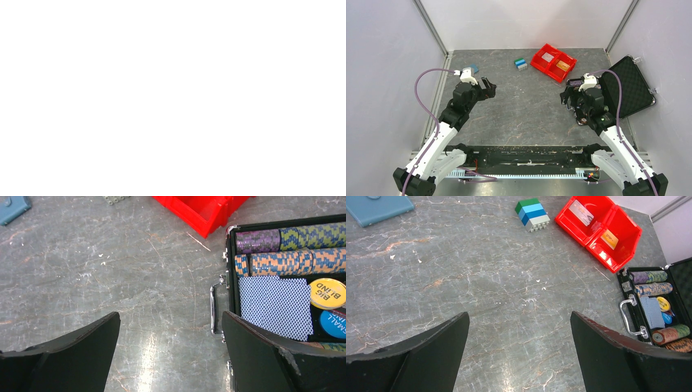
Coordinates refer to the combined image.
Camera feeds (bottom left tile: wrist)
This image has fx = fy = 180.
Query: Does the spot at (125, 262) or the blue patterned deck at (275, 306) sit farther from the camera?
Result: The spot at (125, 262).
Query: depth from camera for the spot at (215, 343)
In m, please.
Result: 0.307 metres.
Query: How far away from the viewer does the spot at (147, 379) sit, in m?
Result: 0.318 metres.
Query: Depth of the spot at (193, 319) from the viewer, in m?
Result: 0.327 metres.
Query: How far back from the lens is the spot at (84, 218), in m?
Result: 0.462 metres.
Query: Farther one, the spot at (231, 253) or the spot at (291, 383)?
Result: The spot at (231, 253).
